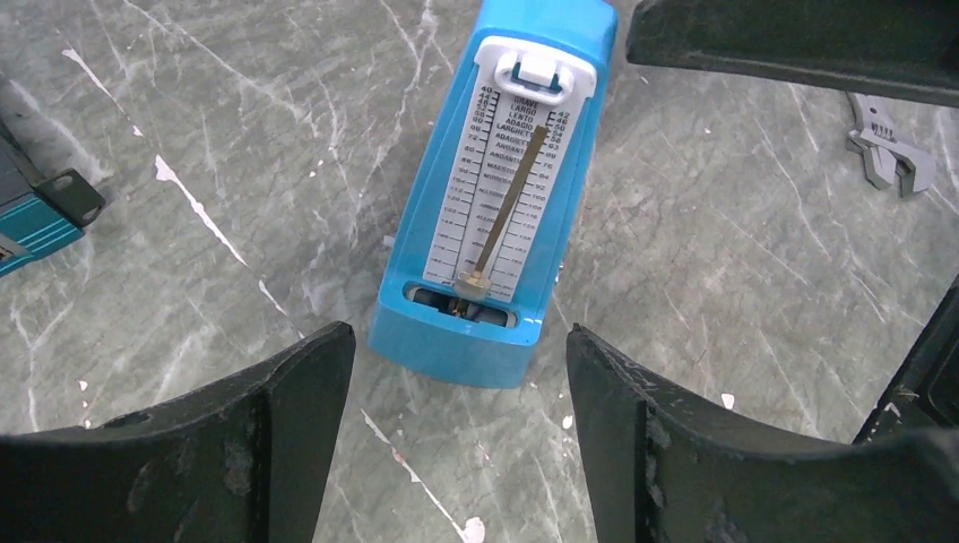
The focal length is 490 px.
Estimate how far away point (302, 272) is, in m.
0.297
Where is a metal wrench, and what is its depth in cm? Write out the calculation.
Position in the image: (887, 148)
Endpoints: (852, 112), (920, 193)
Apparent size = sqrt((920 - 852)^2 + (193 - 112)^2) = 106 px
True size: about 8.8 cm
Distance from the camera = focal length * true size / apparent size = 490 * 8.8 / 106 = 40.7 cm
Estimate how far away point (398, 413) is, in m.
0.273
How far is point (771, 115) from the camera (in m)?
0.414
